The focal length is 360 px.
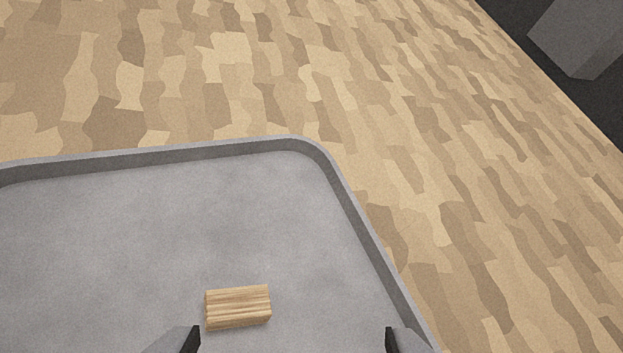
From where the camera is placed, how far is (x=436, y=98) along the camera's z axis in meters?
0.566

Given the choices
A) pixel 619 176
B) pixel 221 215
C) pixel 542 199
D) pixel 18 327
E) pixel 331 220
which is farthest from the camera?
pixel 619 176

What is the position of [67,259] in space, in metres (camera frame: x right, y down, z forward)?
(-0.175, 0.060, 0.258)

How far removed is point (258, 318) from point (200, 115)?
0.228m

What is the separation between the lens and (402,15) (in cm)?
72.8

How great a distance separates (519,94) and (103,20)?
0.680 metres

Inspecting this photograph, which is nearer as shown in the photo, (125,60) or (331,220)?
(331,220)

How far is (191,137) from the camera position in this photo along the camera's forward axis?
1.199ft

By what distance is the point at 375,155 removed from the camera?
0.436 metres

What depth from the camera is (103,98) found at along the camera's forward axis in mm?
362

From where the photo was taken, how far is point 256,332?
0.266 m

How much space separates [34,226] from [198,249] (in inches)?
4.63

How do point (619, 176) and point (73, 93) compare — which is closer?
point (73, 93)

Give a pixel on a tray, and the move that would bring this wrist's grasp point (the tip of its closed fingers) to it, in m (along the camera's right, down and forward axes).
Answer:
(186, 236), offset (-0.095, -0.012, 0.156)

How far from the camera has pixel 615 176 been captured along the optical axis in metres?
0.586

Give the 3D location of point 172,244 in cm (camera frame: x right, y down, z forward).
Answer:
(-11.1, 5.4, 28.8)

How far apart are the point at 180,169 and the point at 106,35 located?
0.708 ft

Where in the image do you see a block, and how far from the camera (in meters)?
(236, 307), 0.255 meters

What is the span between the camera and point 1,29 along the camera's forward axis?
0.377 meters
